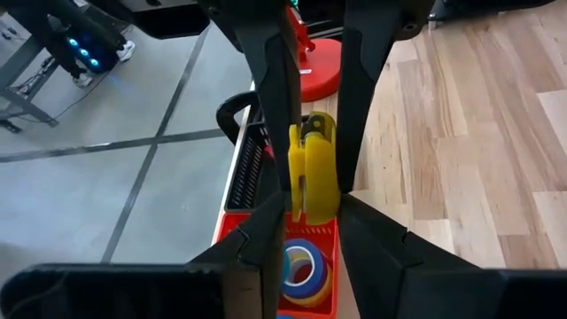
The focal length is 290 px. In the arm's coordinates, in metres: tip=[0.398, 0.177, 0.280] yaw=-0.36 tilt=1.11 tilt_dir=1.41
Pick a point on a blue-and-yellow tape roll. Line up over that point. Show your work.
Blue-and-yellow tape roll: at (304, 268)
Where the gripper would land: (311, 212)
Offset right in the image: about -0.075 m
Offset up in the image: about 0.067 m (as if seen from straight overhead; perspective puts the point's pixel below the landing spot)
Image right, in the arm's axes = (cos(yaw), sin(yaw)) = (cos(-0.36), sin(-0.36)) = (0.936, -0.352)
Image up, in the arm's axes = (-sin(yaw), cos(yaw)) = (0.352, 0.936)
Move = offset right * image right + offset up * image up = -0.075 * (0.936, -0.352) + 0.067 * (0.352, 0.936) = (-0.047, 0.089) m
New position = tip + move = (0.398, 0.177) + (-0.047, 0.089) = (0.351, 0.266) m
Length of the move = sqrt((-0.047)^2 + 0.089^2) = 0.101 m
Lined up to begin with (within 0.02 m)? 0.101 >= 0.02, so no
